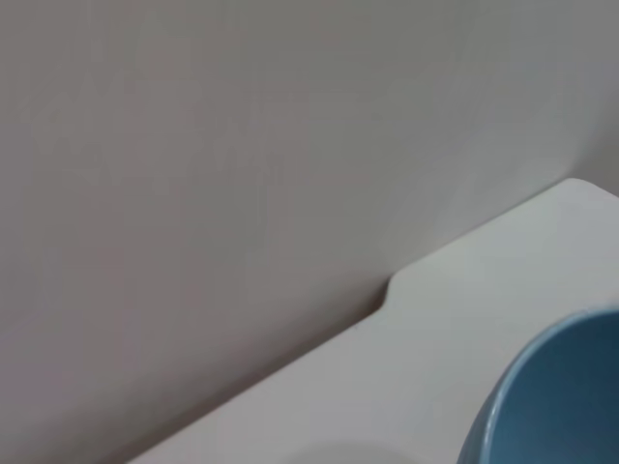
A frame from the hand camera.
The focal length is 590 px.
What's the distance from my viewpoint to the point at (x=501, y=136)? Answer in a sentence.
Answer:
From the viewpoint of this photo, the point at (x=501, y=136) is 530 mm away.
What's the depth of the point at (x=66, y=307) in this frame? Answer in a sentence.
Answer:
Seen from the camera, the point at (x=66, y=307) lies at a depth of 281 mm.
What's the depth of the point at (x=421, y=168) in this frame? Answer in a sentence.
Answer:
The depth of the point at (x=421, y=168) is 457 mm.
